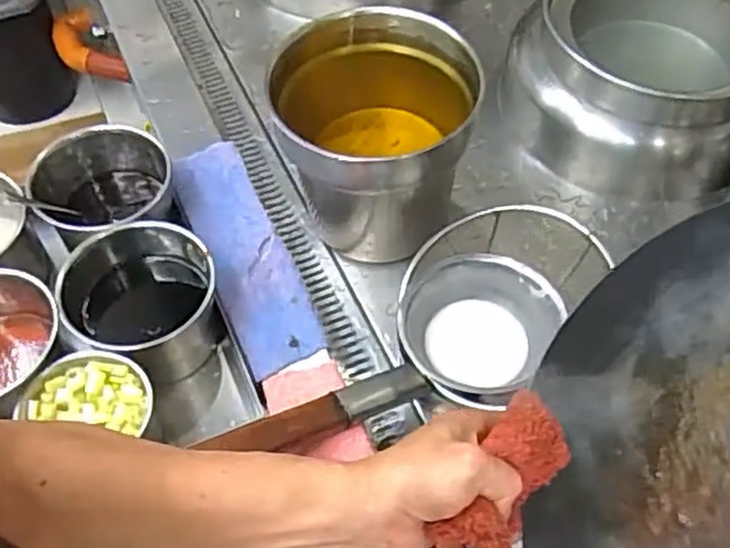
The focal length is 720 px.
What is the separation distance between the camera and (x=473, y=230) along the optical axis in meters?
0.84

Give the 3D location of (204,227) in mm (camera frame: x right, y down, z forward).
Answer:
(-188, -54, 856)

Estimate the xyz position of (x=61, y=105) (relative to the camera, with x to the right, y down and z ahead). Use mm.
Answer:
(-800, -442, 1944)

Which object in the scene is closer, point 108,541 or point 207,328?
point 108,541

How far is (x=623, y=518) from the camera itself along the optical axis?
517 millimetres

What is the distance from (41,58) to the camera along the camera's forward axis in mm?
1843

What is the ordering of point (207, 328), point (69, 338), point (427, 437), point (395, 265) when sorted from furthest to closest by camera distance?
point (395, 265) → point (207, 328) → point (69, 338) → point (427, 437)

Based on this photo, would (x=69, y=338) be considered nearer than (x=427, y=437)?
No

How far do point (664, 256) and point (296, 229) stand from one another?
57.0cm

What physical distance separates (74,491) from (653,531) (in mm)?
412

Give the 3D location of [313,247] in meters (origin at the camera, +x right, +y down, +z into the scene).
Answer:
(-0.068, -0.034, 0.946)

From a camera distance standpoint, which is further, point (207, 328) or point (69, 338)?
point (207, 328)

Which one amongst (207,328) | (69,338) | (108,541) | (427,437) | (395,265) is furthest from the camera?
(395,265)

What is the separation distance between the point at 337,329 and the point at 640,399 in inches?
15.74

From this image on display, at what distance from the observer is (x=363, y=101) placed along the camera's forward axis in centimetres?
89.2

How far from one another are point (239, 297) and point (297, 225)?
197mm

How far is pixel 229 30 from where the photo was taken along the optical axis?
4.085 ft

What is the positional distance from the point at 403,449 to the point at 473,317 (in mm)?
411

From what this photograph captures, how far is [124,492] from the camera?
386 millimetres

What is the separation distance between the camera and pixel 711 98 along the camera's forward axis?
912 millimetres

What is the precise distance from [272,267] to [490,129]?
421 millimetres

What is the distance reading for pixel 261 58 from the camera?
1168 mm

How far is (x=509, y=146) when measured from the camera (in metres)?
1.05
